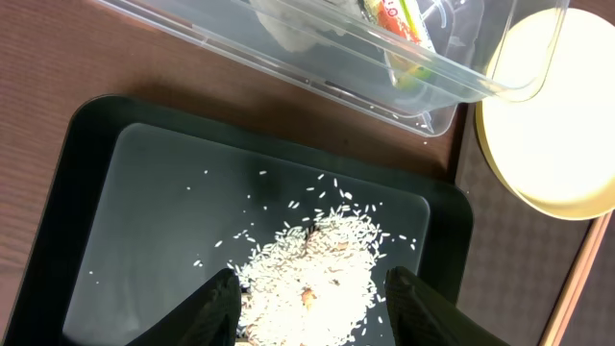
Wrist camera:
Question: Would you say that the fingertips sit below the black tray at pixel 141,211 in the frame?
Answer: yes

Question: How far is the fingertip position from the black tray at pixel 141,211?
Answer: approximately 17.0 centimetres

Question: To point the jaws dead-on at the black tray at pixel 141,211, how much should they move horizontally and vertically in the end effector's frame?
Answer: left by 11.8 centimetres, down by 4.8 centimetres

